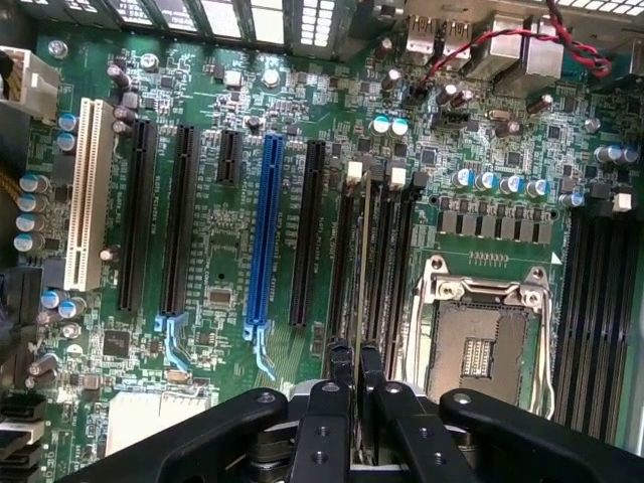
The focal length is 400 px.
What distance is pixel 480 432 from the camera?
0.096m

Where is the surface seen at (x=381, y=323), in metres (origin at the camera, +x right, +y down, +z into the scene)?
(0.031, 0.039, 0.200)

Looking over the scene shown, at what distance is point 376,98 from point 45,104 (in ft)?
0.506

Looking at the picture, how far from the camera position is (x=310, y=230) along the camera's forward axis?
190 millimetres

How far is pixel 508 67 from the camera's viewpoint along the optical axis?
18.7 cm

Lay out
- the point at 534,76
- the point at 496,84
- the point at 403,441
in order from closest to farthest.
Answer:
the point at 403,441 < the point at 534,76 < the point at 496,84

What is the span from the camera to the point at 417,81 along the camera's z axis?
20.0 cm

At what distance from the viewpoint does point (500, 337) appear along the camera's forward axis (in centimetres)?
20.7

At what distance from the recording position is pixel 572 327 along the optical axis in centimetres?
21.0

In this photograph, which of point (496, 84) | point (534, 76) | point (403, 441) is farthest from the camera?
point (496, 84)

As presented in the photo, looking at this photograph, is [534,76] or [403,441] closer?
[403,441]

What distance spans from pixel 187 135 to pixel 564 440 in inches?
7.00

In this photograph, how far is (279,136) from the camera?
7.29 inches

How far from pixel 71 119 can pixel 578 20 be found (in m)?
0.233

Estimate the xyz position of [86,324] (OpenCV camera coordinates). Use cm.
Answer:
(-11.4, 3.8, 19.1)

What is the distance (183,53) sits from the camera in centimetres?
19.1

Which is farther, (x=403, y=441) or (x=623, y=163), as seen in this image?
(x=623, y=163)

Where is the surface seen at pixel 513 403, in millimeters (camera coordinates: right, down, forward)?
(102, 83, 208)

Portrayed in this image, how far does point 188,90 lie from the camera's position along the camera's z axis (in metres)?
0.191

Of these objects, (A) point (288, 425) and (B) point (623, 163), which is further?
(B) point (623, 163)

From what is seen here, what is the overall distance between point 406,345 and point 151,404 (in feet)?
0.418

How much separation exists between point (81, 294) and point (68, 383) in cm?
4.4

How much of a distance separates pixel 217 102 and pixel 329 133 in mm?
57
